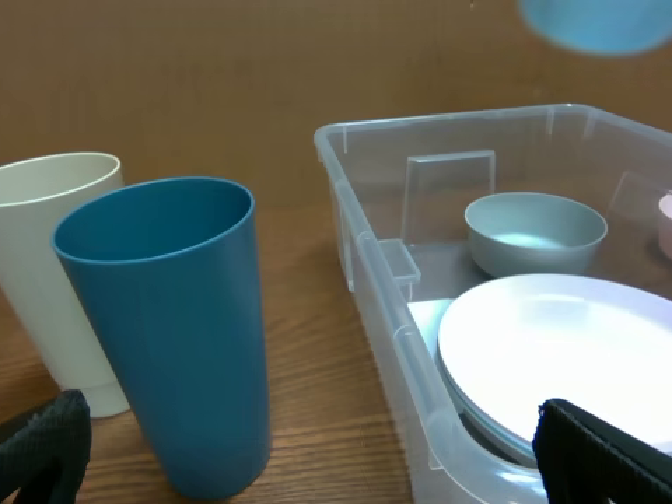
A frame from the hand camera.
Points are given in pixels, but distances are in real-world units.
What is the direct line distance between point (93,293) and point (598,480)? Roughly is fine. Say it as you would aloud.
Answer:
seventeen centimetres
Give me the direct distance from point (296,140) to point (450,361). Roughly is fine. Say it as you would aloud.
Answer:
thirty-eight centimetres
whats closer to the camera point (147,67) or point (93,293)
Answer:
point (93,293)
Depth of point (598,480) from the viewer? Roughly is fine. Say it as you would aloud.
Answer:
eight centimetres
